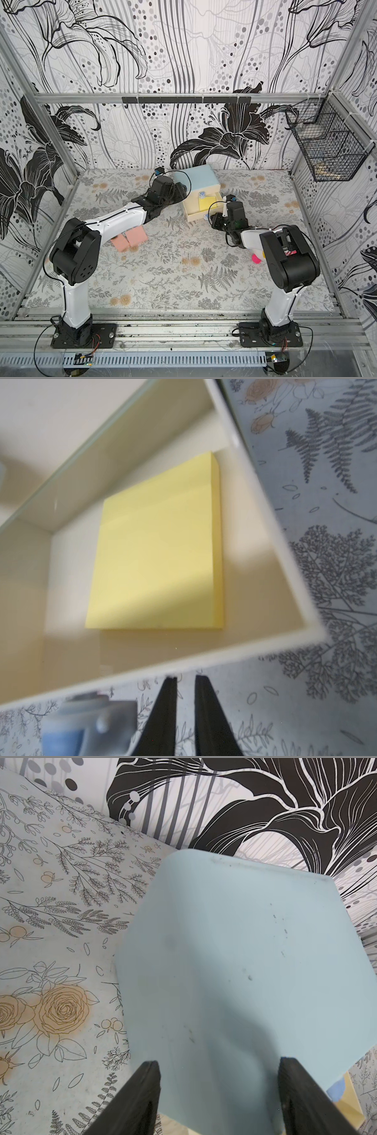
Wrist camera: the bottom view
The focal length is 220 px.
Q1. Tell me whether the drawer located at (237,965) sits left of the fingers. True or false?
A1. False.

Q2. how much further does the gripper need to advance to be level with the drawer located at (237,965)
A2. 2.8 cm more.

